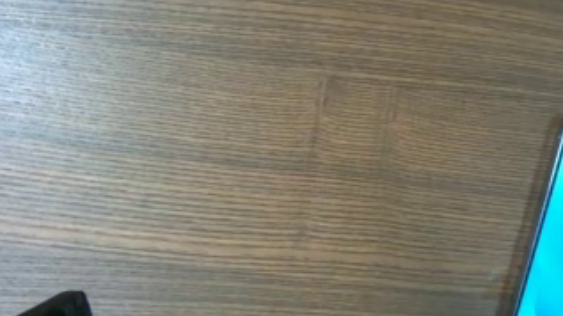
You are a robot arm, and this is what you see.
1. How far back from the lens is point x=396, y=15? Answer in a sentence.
That's 0.289 meters.
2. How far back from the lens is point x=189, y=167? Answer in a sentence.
That's 0.294 meters.
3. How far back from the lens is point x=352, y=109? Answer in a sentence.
That's 0.292 meters.
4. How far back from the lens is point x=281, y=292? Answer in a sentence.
That's 0.299 meters.
